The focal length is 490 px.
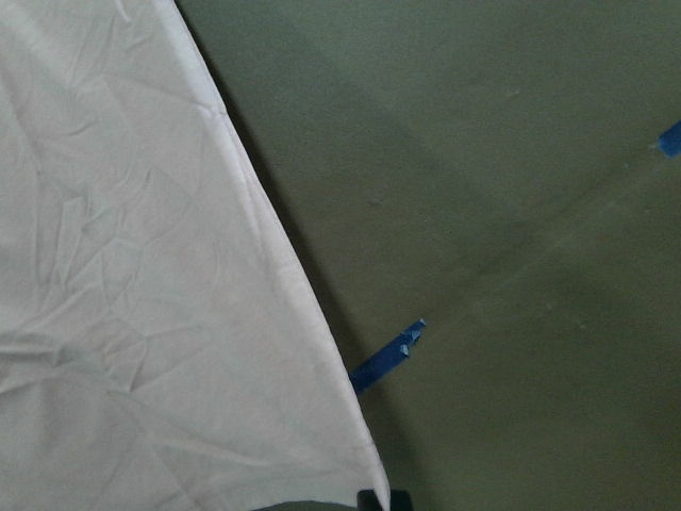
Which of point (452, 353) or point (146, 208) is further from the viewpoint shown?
point (146, 208)

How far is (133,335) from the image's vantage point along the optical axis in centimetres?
24.4

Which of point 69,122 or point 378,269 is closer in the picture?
point 378,269

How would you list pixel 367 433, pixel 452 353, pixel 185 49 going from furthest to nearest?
1. pixel 185 49
2. pixel 452 353
3. pixel 367 433

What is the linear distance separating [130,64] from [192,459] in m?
0.194

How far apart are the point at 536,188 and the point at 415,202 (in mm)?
51

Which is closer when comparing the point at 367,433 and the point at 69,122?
the point at 367,433

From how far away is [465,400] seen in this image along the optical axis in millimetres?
215

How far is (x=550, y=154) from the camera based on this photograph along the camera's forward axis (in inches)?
8.15

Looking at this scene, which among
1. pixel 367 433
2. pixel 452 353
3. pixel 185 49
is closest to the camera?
pixel 367 433

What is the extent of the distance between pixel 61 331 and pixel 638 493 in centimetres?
27.8

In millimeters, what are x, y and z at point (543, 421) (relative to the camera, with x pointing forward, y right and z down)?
(209, 85, 71)

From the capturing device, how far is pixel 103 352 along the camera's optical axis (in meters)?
0.248

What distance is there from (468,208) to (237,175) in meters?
0.108

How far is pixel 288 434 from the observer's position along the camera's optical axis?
0.681 feet

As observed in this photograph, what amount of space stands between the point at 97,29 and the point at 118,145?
0.197 feet

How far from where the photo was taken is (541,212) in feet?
0.682

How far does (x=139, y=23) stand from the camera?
24.2 centimetres

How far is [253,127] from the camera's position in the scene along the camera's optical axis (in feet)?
0.763

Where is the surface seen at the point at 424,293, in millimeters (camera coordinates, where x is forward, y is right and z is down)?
(218, 36, 17)

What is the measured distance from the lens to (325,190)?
22.6 cm

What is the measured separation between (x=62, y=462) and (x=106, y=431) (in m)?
0.032

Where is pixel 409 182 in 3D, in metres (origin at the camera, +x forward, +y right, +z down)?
(0.219, 0.030, -0.032)
